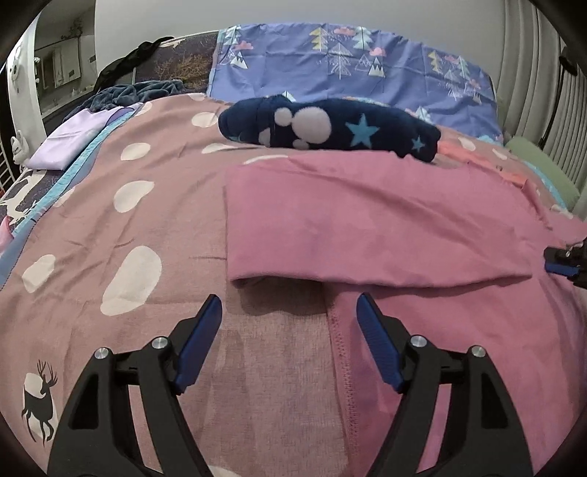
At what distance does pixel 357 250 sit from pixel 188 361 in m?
0.129

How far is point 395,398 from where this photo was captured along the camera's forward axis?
0.299 ft

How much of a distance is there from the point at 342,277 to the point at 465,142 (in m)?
0.718

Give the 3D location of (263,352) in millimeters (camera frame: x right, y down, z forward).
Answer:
(-16, 64, 115)

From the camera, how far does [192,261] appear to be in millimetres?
164

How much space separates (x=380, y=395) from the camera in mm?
94

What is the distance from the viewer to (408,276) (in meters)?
0.146

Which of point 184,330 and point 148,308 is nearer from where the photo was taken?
point 184,330

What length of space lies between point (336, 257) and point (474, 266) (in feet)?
0.450

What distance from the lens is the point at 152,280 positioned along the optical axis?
152 mm

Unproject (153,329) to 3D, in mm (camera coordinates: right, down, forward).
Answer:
(-92, 61, 122)

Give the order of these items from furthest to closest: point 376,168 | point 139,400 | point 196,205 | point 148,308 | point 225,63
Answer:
point 225,63 → point 376,168 → point 196,205 → point 148,308 → point 139,400

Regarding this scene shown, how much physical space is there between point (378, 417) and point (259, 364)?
73 mm

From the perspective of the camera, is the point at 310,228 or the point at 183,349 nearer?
the point at 183,349

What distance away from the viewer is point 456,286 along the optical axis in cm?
14.2

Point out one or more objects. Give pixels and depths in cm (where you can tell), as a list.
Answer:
- green pillow [543, 169]
- dusty pink spotted cover [128, 220]: 21.9 cm
- lilac cloth [70, 143]
- blue patterned pillow [349, 62]: 72.2 cm
- pink shirt [367, 224]: 17.8 cm

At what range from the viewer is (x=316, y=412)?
0.297 ft

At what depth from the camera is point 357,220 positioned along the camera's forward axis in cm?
18.0
